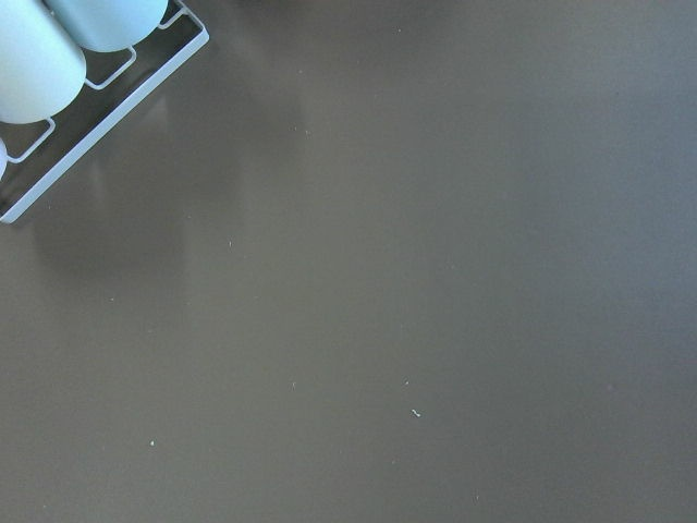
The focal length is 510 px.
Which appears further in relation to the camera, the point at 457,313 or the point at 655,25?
the point at 655,25

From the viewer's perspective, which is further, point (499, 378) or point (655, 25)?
point (655, 25)

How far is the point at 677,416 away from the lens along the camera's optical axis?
0.401 metres

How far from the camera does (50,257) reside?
0.409 m

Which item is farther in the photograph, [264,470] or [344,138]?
[344,138]

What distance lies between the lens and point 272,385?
40.0 cm

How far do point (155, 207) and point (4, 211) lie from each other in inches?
4.78

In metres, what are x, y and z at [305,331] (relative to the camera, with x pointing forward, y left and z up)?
(0.405, 0.035, -0.054)

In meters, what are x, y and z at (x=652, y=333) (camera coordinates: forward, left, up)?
(0.407, -0.245, -0.056)

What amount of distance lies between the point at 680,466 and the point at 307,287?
327 millimetres

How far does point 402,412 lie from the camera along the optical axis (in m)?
0.399

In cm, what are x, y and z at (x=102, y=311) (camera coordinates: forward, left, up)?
(40.5, 19.7, -3.7)

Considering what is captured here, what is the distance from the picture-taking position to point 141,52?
423mm

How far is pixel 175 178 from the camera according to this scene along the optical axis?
1.368 feet

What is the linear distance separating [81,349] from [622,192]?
45.8 centimetres

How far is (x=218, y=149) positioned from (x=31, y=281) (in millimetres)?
184

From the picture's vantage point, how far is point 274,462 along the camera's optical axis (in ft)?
1.293

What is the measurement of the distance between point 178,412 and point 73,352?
0.316 feet

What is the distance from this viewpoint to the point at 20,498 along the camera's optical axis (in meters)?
0.390

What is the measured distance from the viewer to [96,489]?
15.39 inches
